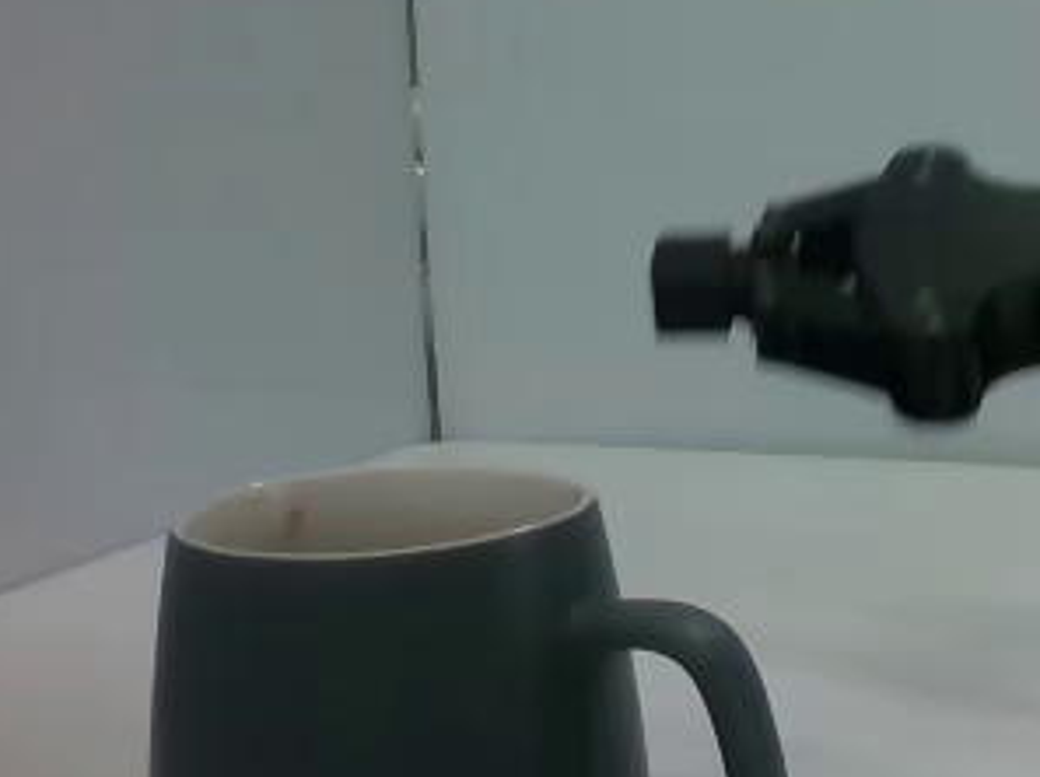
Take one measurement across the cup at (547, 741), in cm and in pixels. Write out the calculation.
Actual size ≈ 10.8 cm
Opposite edges: (155, 741), (775, 741)
Size in pixels = 775 - 155 = 620 px
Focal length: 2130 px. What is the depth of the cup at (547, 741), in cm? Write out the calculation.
Distance from the camera = focal length * actual size / size in pixels = 2130 * 10.8 / 620 = 37.1 cm
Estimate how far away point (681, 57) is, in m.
0.848
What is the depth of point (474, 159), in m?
0.900
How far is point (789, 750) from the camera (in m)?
0.502
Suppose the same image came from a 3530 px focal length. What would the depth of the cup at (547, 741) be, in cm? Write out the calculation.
Distance from the camera = focal length * actual size / size in pixels = 3530 * 10.8 / 620 = 61.5 cm
